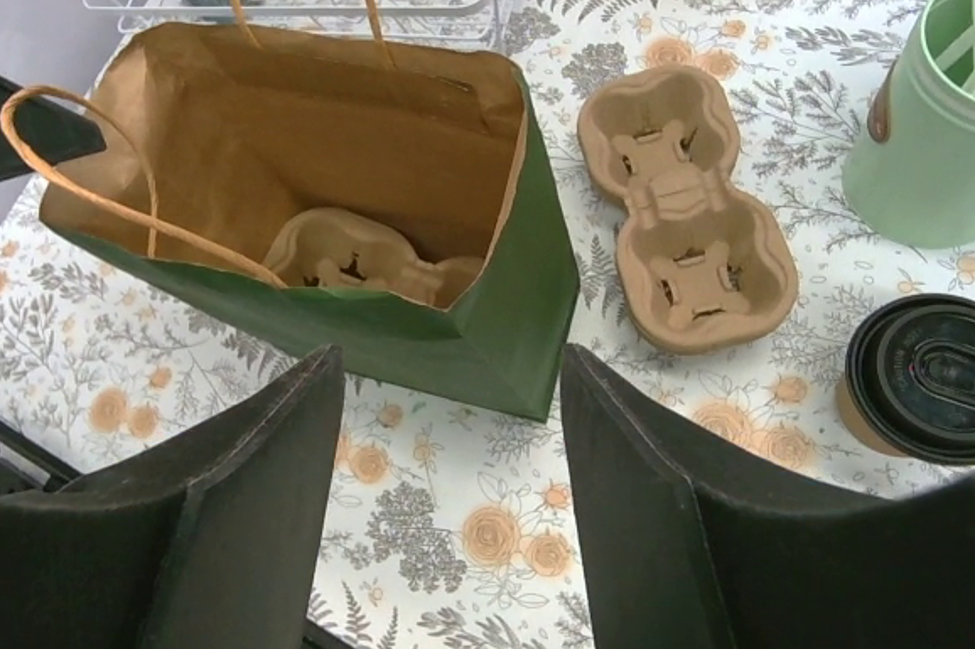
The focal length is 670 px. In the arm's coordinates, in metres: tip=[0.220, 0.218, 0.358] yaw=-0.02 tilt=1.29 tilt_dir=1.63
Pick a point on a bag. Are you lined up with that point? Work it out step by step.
Bag: pixel (237, 134)
Going straight down, the gripper lands at: (594, 494)
Error right in the picture ≈ -0.186 m
Error up in the picture ≈ 0.204 m
Picture right, in the arm's axes = (cos(yaw), sin(yaw)) = (cos(-0.02), sin(-0.02)) = (1.000, -0.020)
Picture up, in the arm's axes = (-sin(yaw), cos(yaw)) = (0.020, 1.000)
Move = error right * picture right + error up * picture up = -0.186 * (1.000, -0.020) + 0.204 * (0.020, 1.000) = (-0.182, 0.208) m
Target = tip + move = (0.220, 0.218) + (-0.182, 0.208) = (0.038, 0.426) m
Distance to move = sqrt((-0.182)^2 + 0.208^2) = 0.276 m
Lined up (within 0.02 m)? 0.276 >= 0.02, so no
